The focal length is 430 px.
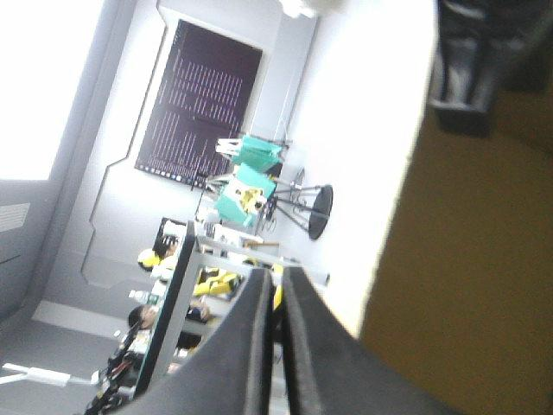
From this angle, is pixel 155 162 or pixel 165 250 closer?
pixel 165 250

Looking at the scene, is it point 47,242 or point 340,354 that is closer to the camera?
point 340,354

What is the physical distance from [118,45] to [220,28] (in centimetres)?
135.6

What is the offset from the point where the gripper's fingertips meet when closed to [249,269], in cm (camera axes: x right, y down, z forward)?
(-10.7, 33.8, 177.3)

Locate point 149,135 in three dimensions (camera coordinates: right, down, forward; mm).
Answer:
(-1693, -695, 5849)

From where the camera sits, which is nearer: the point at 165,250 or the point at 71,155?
the point at 165,250

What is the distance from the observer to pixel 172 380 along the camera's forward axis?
6.7cm

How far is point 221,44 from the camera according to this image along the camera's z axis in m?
5.852

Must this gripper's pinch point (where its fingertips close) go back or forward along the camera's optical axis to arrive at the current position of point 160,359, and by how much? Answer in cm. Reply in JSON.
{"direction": "forward", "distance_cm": 179.6}

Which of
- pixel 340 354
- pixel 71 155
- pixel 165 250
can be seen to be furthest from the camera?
pixel 71 155

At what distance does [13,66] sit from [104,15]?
167.8 centimetres

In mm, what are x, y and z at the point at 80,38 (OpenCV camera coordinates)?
(-2155, -1658, 4839)

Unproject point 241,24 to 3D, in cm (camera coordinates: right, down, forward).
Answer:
(-43.0, -220.3, 585.1)

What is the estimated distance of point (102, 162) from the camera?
19.045ft

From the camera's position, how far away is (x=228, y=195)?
344.5 cm

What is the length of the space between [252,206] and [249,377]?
340.4 cm

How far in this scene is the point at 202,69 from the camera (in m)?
5.854

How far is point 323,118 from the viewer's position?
475.4cm

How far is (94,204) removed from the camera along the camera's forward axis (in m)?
5.847

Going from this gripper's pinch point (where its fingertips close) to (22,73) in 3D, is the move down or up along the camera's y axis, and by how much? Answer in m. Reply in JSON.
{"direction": "up", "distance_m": 1.086}

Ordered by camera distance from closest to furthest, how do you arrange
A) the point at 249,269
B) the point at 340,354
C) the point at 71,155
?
1. the point at 340,354
2. the point at 249,269
3. the point at 71,155

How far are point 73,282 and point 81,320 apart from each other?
1.724 ft

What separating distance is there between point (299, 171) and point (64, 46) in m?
2.866

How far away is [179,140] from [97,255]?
76.42 inches

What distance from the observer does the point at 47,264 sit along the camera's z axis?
5765 mm

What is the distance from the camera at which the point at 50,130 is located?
4827mm

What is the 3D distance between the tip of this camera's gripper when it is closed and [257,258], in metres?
3.040
